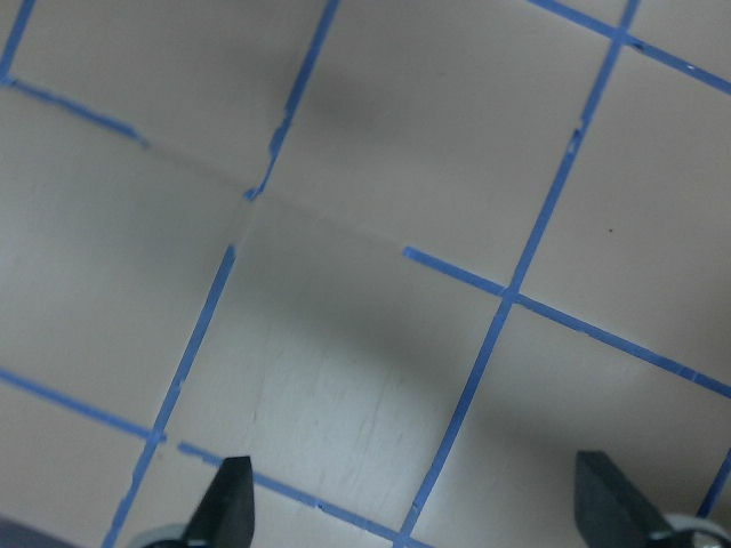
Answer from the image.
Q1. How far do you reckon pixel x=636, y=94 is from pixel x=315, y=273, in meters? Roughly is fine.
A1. Roughly 0.33 meters.

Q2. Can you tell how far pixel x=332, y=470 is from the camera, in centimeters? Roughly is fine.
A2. Roughly 48 centimeters.

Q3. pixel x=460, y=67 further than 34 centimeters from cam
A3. Yes.

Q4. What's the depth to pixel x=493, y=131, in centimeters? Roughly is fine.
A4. Roughly 47 centimeters.

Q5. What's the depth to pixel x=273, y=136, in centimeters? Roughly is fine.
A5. Roughly 46 centimeters.

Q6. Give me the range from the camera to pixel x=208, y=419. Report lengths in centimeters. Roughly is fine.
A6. Roughly 47 centimeters.

